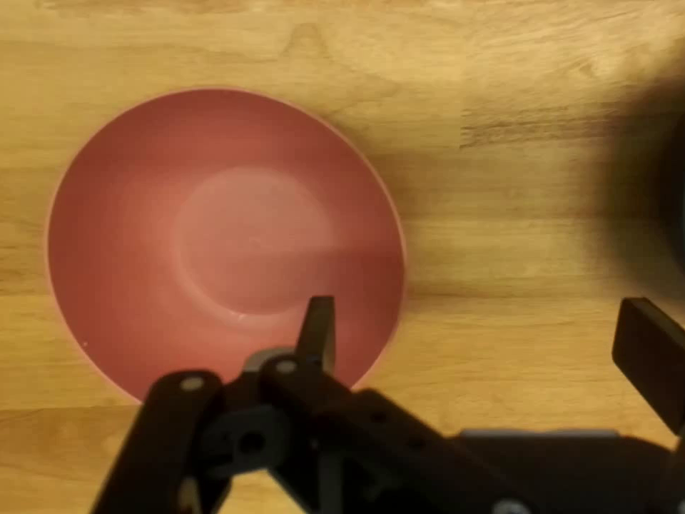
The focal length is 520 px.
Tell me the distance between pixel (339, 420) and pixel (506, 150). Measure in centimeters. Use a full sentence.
The 3D distance between pixel (339, 420) and pixel (506, 150) comes to 24.3 cm.
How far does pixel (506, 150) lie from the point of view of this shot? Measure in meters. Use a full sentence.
Relative to the camera, pixel (506, 150) sits at a depth of 0.295 m.
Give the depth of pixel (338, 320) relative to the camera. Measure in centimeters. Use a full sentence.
The camera is separated from pixel (338, 320) by 30.5 cm.
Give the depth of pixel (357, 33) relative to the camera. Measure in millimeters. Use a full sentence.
The distance between the lens and pixel (357, 33) is 285 mm.
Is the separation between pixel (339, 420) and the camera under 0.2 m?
Yes.
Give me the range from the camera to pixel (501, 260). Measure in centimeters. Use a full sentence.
Seen from the camera, pixel (501, 260) lies at a depth of 31.1 cm.
